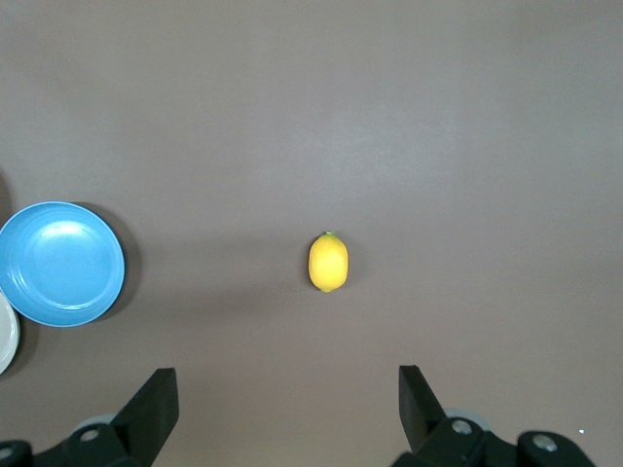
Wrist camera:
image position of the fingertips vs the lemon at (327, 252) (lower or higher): lower
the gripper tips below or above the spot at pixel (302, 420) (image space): above
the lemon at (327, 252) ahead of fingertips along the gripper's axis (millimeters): 390
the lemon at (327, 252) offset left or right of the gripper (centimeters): 3.4 right
